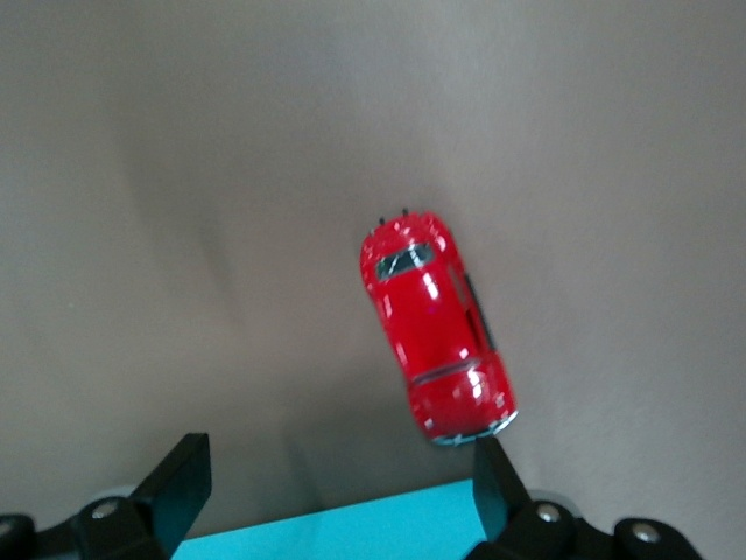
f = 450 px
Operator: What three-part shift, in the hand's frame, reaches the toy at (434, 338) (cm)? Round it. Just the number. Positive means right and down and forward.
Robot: 3, -3, 2
